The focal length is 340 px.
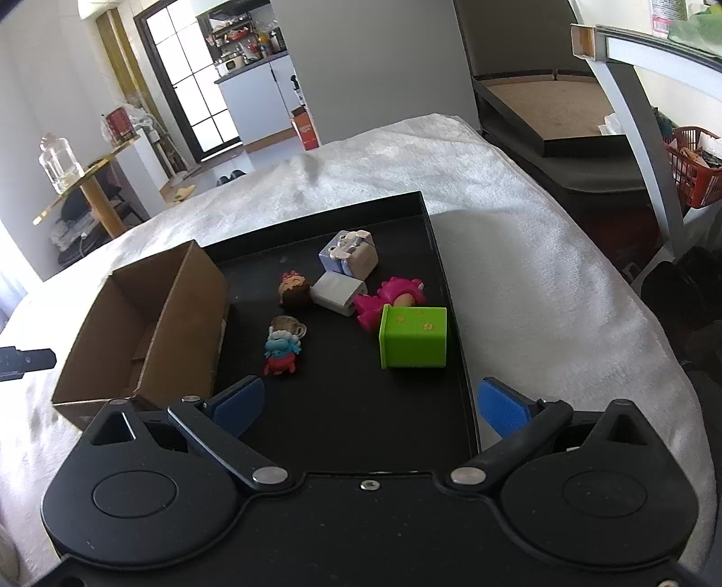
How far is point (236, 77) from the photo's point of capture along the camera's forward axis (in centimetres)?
209.8

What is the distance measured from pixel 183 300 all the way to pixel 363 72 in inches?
57.12

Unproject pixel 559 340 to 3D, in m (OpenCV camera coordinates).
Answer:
(0.147, 0.035, 0.229)

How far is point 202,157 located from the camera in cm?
291.4

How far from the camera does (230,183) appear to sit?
0.74m

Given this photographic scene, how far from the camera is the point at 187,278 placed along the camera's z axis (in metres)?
0.28

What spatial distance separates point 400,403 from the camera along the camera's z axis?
23.7cm

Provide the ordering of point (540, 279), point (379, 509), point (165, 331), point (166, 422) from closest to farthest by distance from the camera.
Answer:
point (379, 509)
point (166, 422)
point (165, 331)
point (540, 279)

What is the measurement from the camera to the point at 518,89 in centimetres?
58.5

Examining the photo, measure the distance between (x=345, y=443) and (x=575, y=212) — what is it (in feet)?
1.41

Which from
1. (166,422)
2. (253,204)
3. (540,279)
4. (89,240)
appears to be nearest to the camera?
(166,422)

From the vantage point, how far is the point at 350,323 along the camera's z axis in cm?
30.4

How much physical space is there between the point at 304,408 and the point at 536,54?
90.3 centimetres

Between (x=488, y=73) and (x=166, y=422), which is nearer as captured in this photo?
(x=166, y=422)

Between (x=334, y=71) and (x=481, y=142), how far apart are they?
1.14 metres

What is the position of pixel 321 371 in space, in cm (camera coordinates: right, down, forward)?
(-4.0, 6.3, 27.5)

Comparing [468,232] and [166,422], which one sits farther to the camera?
[468,232]

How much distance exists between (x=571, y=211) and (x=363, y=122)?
1303 mm

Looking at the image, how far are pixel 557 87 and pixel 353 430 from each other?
2.689 ft

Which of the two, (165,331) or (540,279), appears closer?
(165,331)

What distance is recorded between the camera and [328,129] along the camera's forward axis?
146.7 cm

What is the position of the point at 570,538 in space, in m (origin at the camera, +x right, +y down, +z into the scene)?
(0.031, 0.038, 0.035)

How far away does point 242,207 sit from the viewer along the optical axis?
1.980ft
